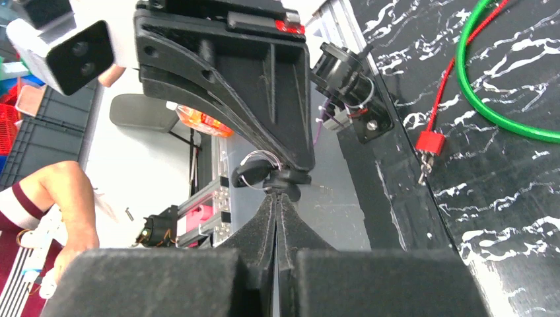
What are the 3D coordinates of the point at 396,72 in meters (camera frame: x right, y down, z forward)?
(0.215, -0.163, 0.527)

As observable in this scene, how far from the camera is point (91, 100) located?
219.0 centimetres

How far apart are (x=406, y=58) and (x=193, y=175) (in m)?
2.336

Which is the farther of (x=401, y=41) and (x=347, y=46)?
(x=347, y=46)

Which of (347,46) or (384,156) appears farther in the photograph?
(347,46)

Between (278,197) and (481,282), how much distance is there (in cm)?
36.4

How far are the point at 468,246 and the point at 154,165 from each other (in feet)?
7.764

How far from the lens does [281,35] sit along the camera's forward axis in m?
0.176

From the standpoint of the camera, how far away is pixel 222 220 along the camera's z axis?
780mm

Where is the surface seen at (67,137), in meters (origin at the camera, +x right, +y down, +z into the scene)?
(-1.468, -0.168, 1.948)

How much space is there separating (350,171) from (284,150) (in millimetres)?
397

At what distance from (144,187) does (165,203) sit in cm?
20.3

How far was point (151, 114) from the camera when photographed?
2.351 meters

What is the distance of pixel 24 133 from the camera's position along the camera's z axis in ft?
5.854

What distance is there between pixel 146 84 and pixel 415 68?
0.471 meters

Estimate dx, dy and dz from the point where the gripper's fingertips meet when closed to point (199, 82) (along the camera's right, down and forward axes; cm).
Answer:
(-4.6, -6.6, 2.0)

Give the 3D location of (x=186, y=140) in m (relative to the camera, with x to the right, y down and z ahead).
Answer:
(-0.876, -0.197, 2.669)

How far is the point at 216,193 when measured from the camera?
0.842m

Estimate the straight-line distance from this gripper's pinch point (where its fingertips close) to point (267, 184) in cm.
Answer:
1.5

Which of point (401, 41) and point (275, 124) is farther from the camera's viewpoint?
point (401, 41)

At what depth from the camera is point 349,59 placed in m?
0.449

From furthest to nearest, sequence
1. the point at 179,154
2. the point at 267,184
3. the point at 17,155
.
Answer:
the point at 179,154 → the point at 17,155 → the point at 267,184

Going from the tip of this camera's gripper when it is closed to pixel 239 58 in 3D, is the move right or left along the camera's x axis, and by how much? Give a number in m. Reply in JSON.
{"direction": "left", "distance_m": 0.024}

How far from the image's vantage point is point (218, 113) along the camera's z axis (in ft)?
0.615

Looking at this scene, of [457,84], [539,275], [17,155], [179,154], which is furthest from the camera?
[179,154]

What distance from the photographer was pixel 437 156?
435 millimetres

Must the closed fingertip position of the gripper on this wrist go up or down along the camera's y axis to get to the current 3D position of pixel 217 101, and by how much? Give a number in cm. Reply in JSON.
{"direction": "up", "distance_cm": 5.8}
